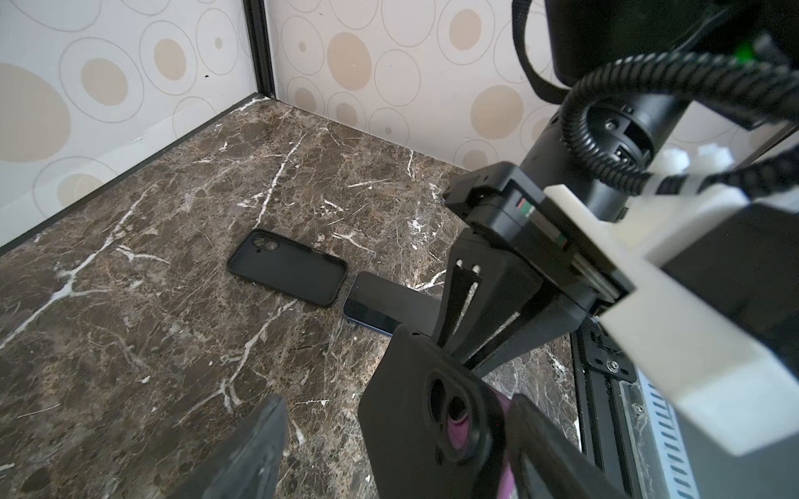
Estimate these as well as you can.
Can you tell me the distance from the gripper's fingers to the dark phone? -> 28 centimetres.
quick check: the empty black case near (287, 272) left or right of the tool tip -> Left.
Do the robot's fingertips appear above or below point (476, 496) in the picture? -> Above.
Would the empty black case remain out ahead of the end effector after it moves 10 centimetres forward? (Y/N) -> Y.
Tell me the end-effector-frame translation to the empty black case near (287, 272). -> Left: 14 centimetres; down: 11 centimetres; forward: 26 centimetres.
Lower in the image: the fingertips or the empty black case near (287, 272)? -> The fingertips.
